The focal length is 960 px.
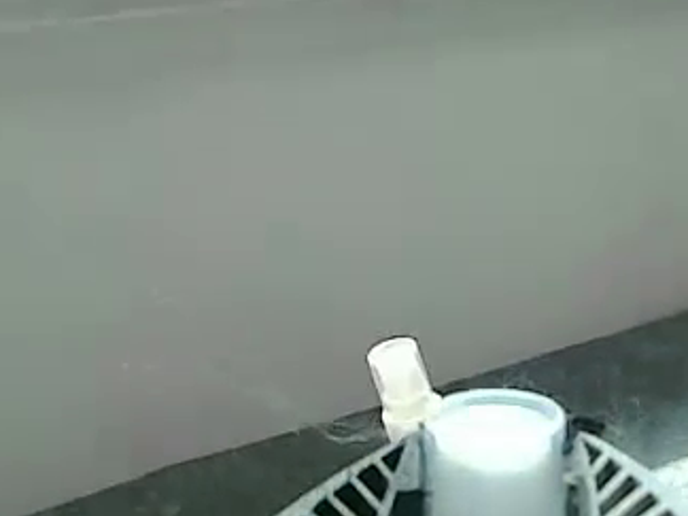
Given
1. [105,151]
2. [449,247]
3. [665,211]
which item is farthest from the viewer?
[665,211]

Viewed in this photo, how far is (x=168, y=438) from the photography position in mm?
504

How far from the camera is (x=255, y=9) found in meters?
0.436

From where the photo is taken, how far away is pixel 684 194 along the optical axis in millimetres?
584

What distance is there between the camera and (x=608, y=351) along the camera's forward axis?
0.588 m

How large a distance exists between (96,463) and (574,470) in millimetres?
403

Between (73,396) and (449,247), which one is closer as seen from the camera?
(73,396)

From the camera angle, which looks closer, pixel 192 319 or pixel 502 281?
pixel 192 319

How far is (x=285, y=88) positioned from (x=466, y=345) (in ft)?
0.629

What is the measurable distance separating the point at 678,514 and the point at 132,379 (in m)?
0.402

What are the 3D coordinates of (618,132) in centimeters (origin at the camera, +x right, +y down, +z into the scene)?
(15.8, -7.3, 54.5)

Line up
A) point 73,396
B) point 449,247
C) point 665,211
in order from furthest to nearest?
point 665,211 → point 449,247 → point 73,396

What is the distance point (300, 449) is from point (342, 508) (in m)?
0.410

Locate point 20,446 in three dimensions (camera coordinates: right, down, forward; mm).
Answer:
(-152, 90, 474)

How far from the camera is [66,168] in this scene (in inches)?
17.01

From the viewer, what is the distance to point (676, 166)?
573 millimetres

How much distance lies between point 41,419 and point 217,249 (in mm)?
115

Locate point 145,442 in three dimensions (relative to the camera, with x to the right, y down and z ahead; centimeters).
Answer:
(-10.0, 9.4, 50.0)

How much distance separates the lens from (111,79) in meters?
0.424

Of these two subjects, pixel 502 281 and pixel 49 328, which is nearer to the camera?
pixel 49 328

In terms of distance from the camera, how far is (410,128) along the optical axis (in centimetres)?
49.0

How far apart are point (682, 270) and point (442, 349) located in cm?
18.0

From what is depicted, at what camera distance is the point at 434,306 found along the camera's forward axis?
54.0 cm
